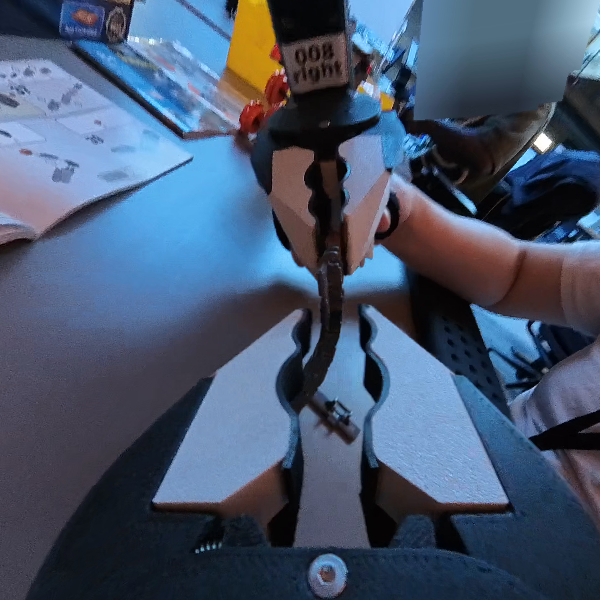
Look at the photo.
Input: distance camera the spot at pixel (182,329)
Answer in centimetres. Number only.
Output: 20.1
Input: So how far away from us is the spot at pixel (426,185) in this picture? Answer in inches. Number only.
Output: 46.3
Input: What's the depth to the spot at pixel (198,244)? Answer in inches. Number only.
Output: 10.3
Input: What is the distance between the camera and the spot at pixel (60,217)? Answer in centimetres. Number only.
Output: 20.8
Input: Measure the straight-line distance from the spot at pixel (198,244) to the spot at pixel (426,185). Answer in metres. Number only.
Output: 1.107
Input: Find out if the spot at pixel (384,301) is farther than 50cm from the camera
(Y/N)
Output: N
